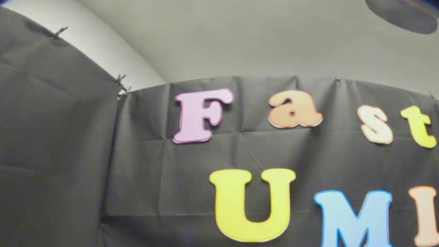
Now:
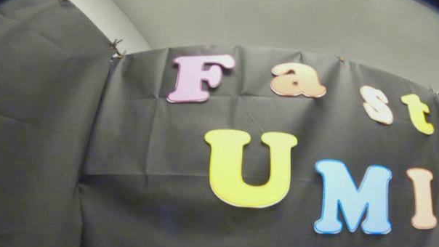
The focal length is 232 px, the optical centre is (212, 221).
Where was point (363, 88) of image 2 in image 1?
[361, 109]
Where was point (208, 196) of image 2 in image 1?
[216, 233]
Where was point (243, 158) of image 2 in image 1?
[245, 196]
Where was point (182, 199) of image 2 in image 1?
[192, 237]
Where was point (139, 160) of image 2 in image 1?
[152, 202]
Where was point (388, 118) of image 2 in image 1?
[387, 137]
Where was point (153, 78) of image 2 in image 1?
[159, 117]
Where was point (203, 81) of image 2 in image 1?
[205, 119]
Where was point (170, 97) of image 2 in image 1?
[176, 138]
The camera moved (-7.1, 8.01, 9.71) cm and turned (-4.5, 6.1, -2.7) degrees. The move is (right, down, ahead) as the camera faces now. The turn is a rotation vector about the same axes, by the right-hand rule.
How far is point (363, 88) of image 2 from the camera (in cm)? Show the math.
Match in image 1: (361, 109)
Lens distortion: too large to triangulate
Estimated depth: about 81.2 cm
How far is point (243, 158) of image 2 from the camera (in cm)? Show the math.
Match in image 1: (245, 196)
Lens distortion: too large to triangulate
Estimated depth: about 84.7 cm
